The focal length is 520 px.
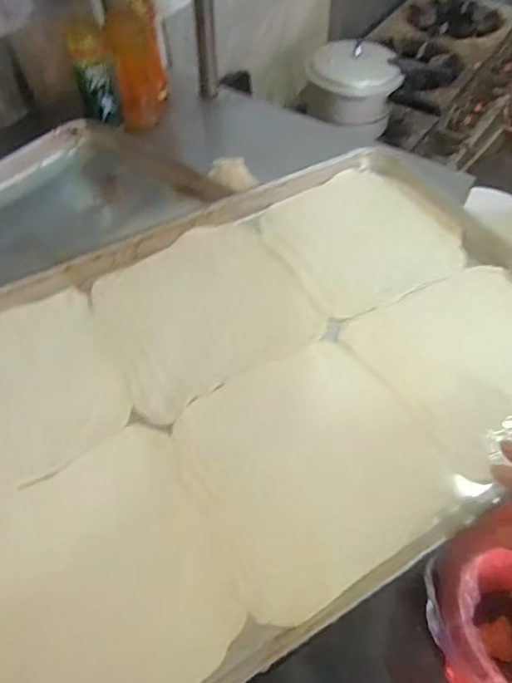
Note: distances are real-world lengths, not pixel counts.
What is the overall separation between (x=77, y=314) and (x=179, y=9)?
3.415 ft

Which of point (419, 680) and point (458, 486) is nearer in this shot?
point (458, 486)

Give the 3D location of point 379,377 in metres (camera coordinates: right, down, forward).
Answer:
(0.110, 0.032, 0.465)

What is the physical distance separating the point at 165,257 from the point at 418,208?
0.959 feet

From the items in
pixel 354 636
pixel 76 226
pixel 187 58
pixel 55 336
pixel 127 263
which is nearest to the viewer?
pixel 55 336

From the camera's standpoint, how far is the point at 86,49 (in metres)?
0.84

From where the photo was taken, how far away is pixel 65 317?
0.51 m

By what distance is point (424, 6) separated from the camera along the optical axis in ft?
7.07

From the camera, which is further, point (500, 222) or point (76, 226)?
point (500, 222)

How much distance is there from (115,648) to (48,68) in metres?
1.07

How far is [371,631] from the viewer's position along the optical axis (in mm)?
1159

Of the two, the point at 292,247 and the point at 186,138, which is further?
the point at 186,138

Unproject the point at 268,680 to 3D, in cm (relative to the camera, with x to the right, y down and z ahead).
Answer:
(2.6, 68.8, 105.4)

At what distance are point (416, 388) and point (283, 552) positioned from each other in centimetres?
18.3

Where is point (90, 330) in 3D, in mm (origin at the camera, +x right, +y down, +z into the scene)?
(-160, -11, 500)

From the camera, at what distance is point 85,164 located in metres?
0.72

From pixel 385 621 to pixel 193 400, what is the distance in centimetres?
96.8

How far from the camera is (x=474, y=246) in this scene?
1.850 feet

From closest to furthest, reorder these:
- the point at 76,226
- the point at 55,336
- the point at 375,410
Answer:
the point at 375,410, the point at 55,336, the point at 76,226

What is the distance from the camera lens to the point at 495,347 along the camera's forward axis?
0.49 meters

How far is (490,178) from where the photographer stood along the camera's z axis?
97.52 inches

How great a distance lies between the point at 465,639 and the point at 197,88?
1.17 metres

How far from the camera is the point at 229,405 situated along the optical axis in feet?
1.49
